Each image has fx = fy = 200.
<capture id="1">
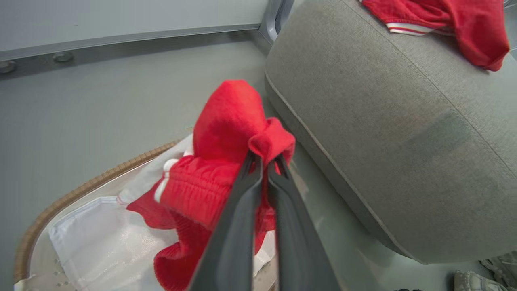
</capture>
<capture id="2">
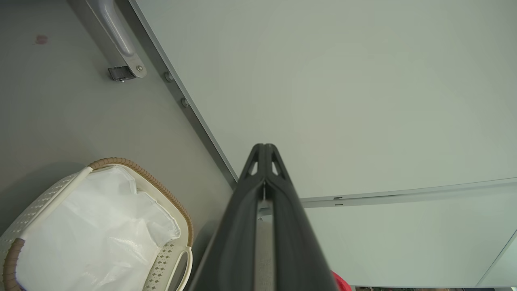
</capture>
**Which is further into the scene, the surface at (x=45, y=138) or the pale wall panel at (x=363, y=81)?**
The more distant is the pale wall panel at (x=363, y=81).

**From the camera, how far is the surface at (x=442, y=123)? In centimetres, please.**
It's about 56.4 centimetres away.

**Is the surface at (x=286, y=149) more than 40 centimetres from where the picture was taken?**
yes

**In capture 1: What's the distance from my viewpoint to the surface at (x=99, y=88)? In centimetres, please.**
Approximately 43.7 centimetres.

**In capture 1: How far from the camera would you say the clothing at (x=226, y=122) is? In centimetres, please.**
Maybe 9.9 centimetres.

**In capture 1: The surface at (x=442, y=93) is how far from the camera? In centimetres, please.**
27.6 centimetres from the camera.

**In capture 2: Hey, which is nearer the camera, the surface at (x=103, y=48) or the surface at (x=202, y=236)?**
Looks like the surface at (x=103, y=48).

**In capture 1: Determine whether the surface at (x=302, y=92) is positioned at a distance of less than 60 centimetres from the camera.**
yes

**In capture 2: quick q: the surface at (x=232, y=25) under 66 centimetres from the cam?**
yes

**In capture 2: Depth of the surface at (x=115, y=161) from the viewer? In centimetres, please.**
The camera is 33.8 centimetres from the surface at (x=115, y=161).

